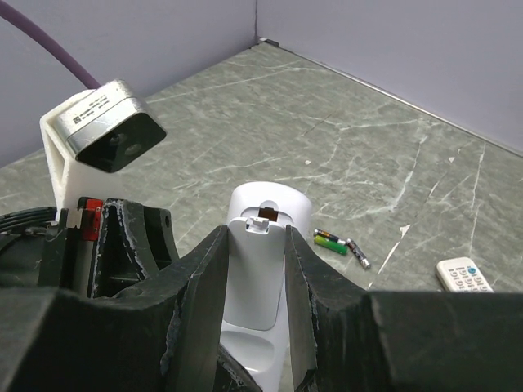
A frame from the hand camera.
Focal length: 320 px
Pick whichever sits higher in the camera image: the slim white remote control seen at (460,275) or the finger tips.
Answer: The finger tips.
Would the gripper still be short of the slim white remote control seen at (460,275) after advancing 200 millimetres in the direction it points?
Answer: No.
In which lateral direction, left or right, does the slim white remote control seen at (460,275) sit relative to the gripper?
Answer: right
